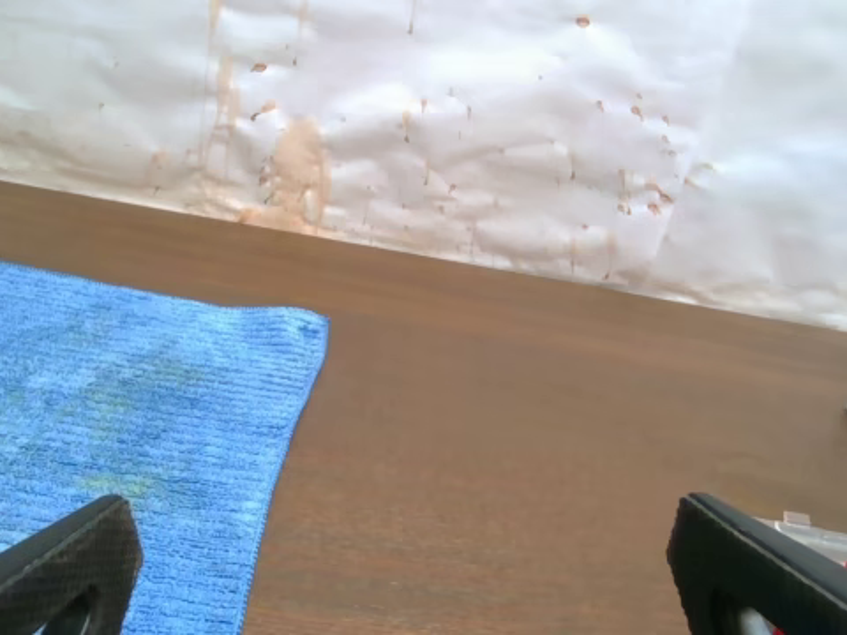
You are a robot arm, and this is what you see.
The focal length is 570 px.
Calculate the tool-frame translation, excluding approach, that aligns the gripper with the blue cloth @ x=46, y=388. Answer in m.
Left by 0.224 m, down by 0.120 m.

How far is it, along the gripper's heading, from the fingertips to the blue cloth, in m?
0.208 m.

